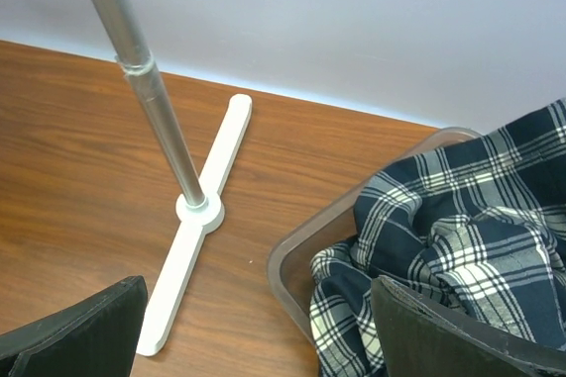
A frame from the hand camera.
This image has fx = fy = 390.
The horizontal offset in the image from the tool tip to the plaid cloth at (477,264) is 6.2 in to the right.
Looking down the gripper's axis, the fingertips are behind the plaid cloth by 3.2 in.
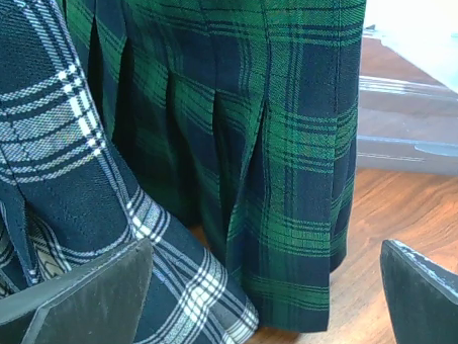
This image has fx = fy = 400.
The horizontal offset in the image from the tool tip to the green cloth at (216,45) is 1.6 in to the left.
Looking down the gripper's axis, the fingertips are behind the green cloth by 6.9 in.
